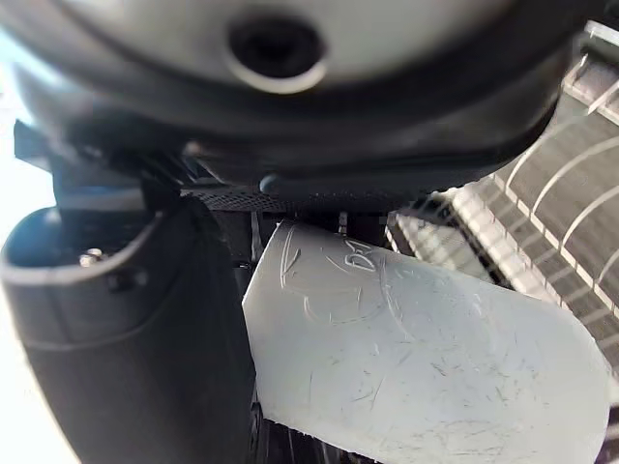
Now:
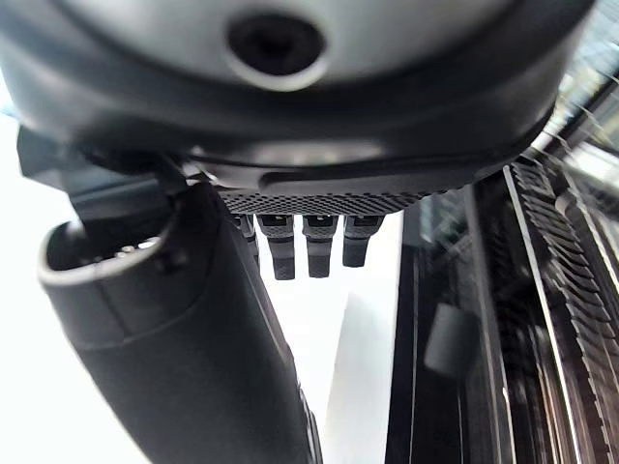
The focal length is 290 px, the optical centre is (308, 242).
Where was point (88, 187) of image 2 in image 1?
moved
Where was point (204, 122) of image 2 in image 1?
on the gripper
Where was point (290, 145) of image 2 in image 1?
moved
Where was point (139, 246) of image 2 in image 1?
moved
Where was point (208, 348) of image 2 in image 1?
on the gripper
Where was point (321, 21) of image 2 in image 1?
moved
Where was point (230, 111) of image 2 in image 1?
on the gripper
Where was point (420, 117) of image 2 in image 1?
on the gripper
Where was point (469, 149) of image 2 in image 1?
on the gripper
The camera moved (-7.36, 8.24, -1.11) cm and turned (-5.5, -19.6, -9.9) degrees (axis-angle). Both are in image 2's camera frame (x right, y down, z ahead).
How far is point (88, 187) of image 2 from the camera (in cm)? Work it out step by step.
Same point in image 1: it moved, so can't triangulate
Estimated depth ≈ 5.0 cm
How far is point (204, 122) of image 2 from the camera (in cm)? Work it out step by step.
Same point in image 1: it moves with the camera, so can't triangulate
Estimated depth ≈ 4.9 cm
